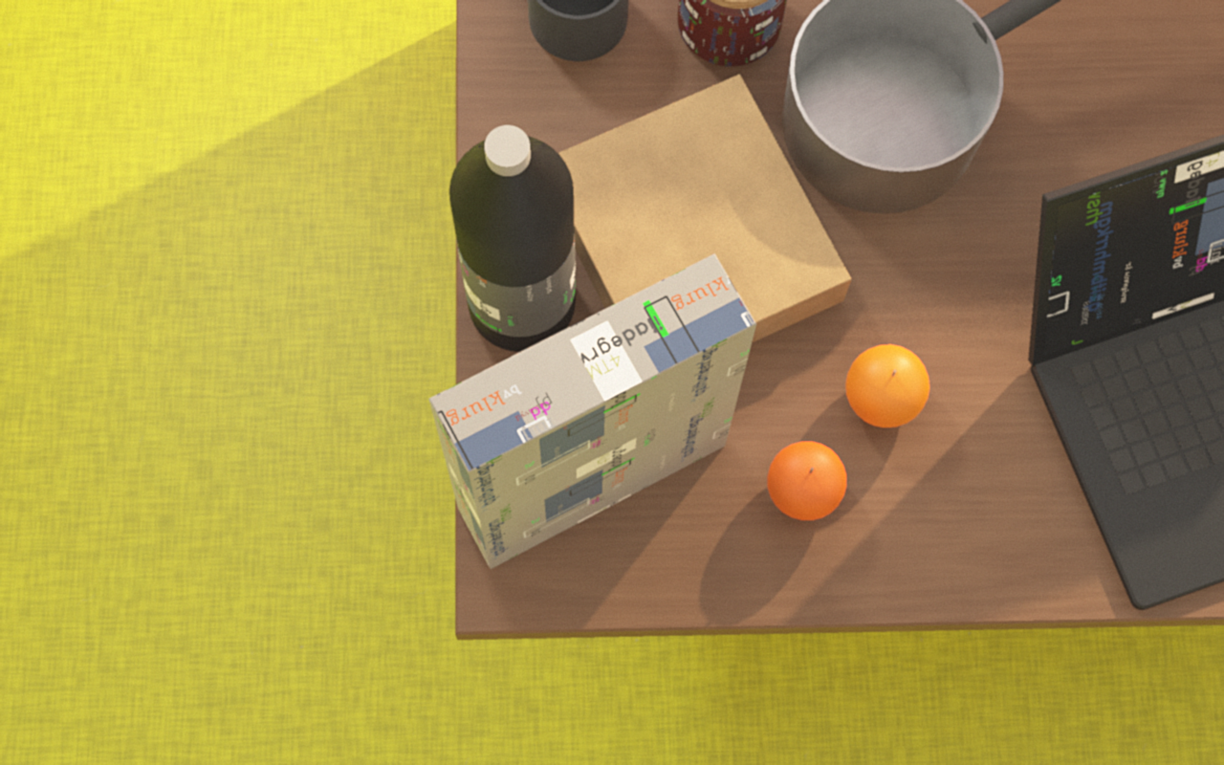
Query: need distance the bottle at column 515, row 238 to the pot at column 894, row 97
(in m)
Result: 0.45 meters
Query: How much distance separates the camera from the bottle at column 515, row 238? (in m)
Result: 1.37 meters
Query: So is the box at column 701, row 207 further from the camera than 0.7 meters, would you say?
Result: Yes
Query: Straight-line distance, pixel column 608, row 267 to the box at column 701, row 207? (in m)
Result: 0.09 meters
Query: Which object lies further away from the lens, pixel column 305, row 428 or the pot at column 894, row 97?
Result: Pixel column 305, row 428
